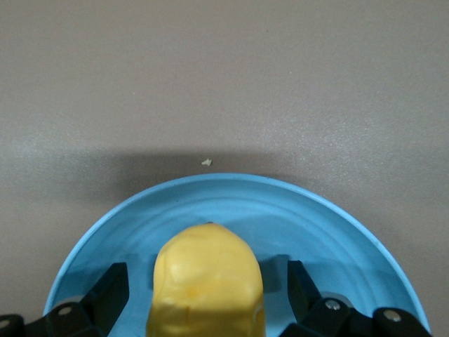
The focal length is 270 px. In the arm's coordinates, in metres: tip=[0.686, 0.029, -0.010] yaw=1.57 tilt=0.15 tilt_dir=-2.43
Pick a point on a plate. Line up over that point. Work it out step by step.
Plate: pixel (285, 222)
Where the gripper would land: (208, 268)
Gap right in the picture: about 0.045 m
Gap up in the picture: about 0.030 m
Picture right, in the arm's axes = (cos(yaw), sin(yaw)) = (cos(1.57), sin(1.57)) = (0.001, 1.000)
Picture up, in the arm's axes = (-sin(yaw), cos(yaw)) = (-1.000, 0.001)
Move = gap right * picture right + gap up * picture up = 0.045 * (0.001, 1.000) + 0.030 * (-1.000, 0.001) = (-0.030, 0.045) m
New position = tip + move = (0.686, 0.029) + (-0.030, 0.045) = (0.656, 0.074) m
Length of the move = sqrt((-0.030)^2 + 0.045^2) = 0.054 m
Lined up already (within 0.02 m)? 0.054 >= 0.02, so no
